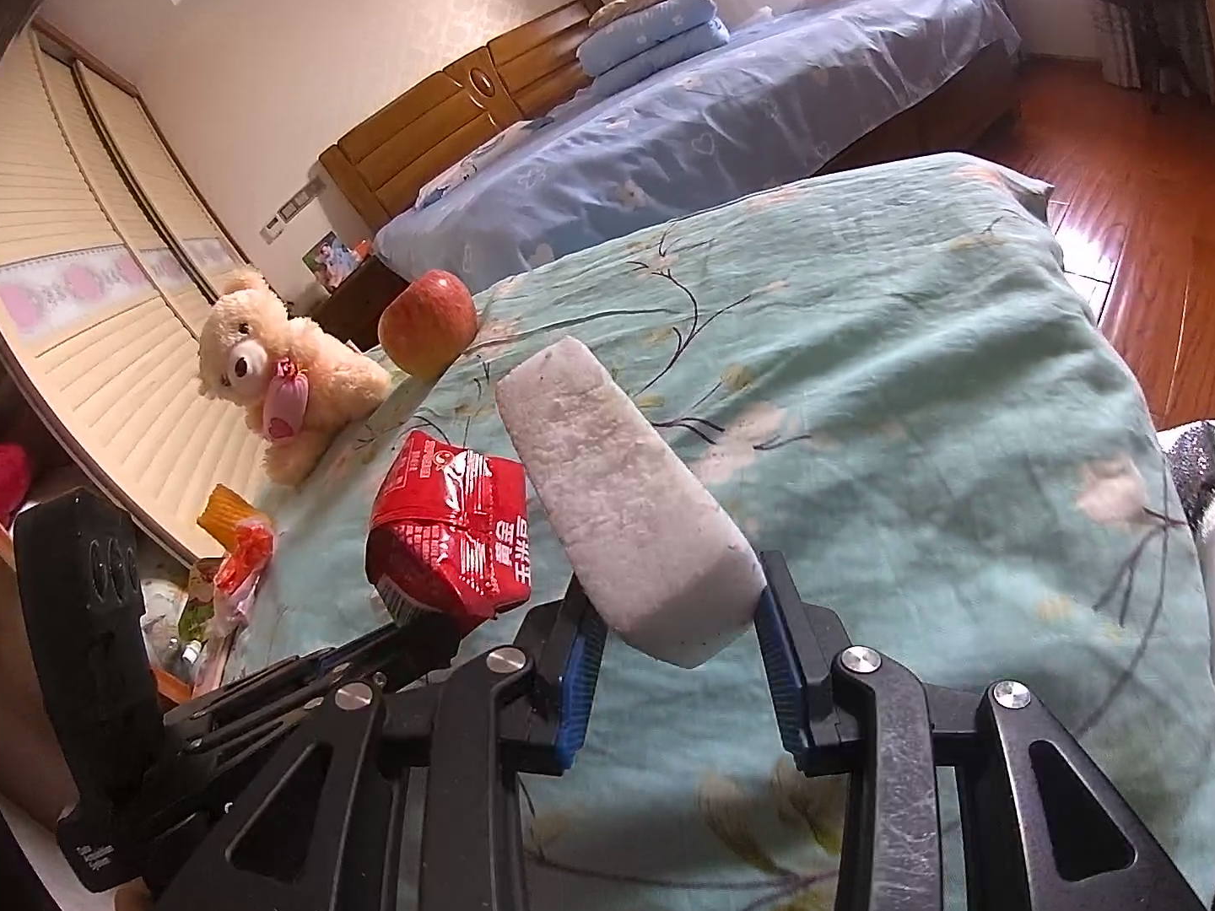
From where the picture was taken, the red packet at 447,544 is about 14.9cm away.
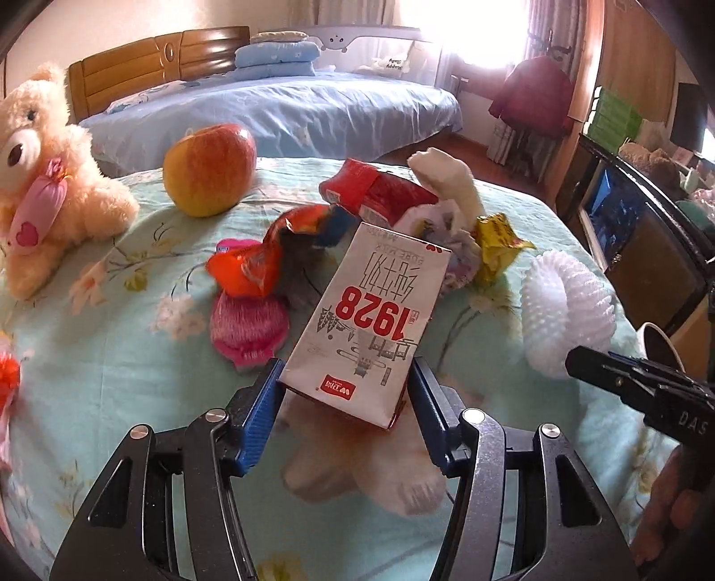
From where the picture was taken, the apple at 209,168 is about 18.6cm away.
